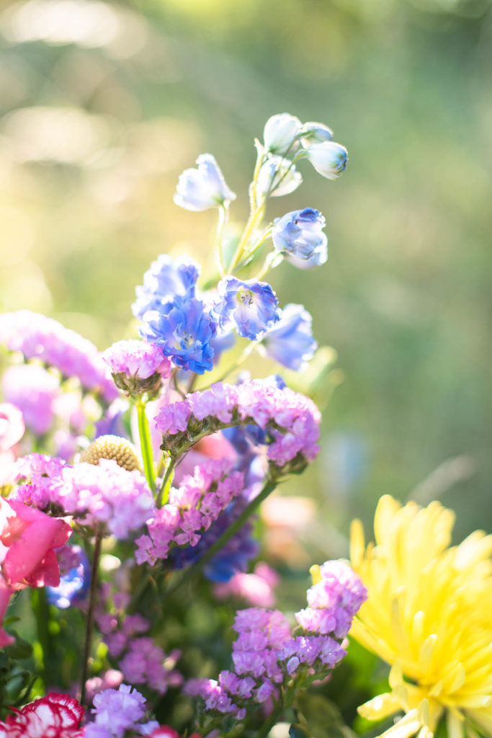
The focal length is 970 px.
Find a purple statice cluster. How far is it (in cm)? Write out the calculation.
Pixel: (284, 646)
Edges: (207, 710), (361, 583)
Size in the image = sqrt((361 - 207)^2 + (710 - 583)^2) = 200 px
Physical size ≈ 8.2 cm
Depth = focal length * physical size / size in the image = 970 * 8.2 / 200 = 39.8 cm
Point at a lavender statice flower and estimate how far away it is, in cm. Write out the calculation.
Pixel: (246, 413)
Edges: (158, 413), (318, 425)
Size in the image = sqrt((318 - 158)^2 + (425 - 413)^2) = 160 px
Physical size ≈ 6.5 cm
Depth = focal length * physical size / size in the image = 970 * 6.5 / 160 = 39.4 cm
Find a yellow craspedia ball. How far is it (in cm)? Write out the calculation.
Pixel: (112, 452)
Edges: (84, 449), (137, 457)
Size in the image = sqrt((137 - 84)^2 + (457 - 449)^2) = 54 px
Physical size ≈ 2.3 cm
Depth = focal length * physical size / size in the image = 970 * 2.3 / 54 = 41.3 cm
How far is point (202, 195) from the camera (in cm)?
45.1
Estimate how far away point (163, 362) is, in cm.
39.7
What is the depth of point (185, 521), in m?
0.401
